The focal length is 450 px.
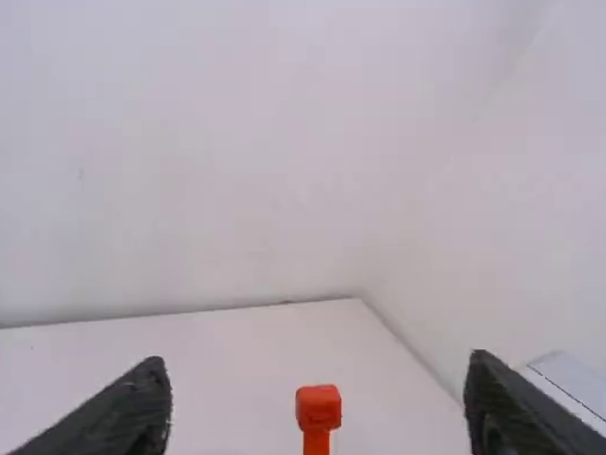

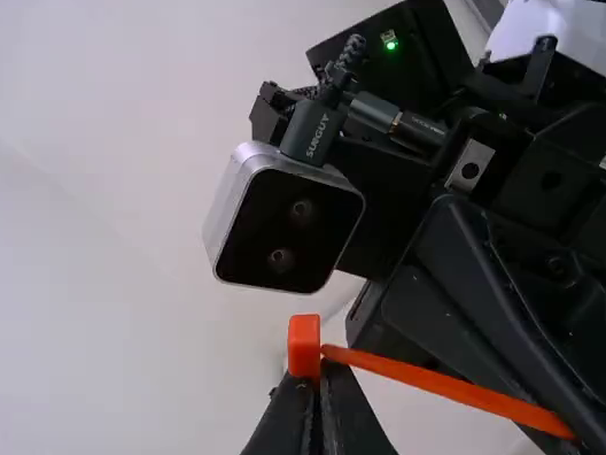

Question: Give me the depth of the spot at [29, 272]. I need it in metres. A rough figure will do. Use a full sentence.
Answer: Judging by eye, the spot at [29, 272] is 0.62 m from the camera.

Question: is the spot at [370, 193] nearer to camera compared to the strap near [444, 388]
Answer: no

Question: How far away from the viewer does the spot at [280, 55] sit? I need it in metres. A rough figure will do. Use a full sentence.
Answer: From the viewpoint of this photo, the spot at [280, 55] is 0.80 m away.

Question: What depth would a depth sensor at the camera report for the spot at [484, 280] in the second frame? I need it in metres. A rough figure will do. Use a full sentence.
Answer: The spot at [484, 280] in the second frame sits 0.12 m from the camera.

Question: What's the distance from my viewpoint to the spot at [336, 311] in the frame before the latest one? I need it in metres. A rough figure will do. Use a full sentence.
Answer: Along the camera's viewing axis, the spot at [336, 311] in the frame before the latest one is 0.94 m out.

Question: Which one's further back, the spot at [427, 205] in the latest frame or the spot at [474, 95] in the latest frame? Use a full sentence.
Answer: Of the spot at [427, 205] in the latest frame and the spot at [474, 95] in the latest frame, the more remote from the camera is the spot at [474, 95] in the latest frame.

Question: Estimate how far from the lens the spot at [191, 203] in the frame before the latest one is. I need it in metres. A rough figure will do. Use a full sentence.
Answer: The distance between the lens and the spot at [191, 203] in the frame before the latest one is 0.59 m.

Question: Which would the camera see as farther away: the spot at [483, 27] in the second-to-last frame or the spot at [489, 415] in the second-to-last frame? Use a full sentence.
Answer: Comparing the spot at [489, 415] in the second-to-last frame and the spot at [483, 27] in the second-to-last frame, the more distant object is the spot at [483, 27] in the second-to-last frame.

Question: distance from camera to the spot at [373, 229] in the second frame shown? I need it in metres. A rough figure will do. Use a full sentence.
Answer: Relative to the camera, the spot at [373, 229] in the second frame shown sits at a depth of 0.16 m.

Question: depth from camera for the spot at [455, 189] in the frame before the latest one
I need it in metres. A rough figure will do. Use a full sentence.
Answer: Along the camera's viewing axis, the spot at [455, 189] in the frame before the latest one is 0.91 m out.

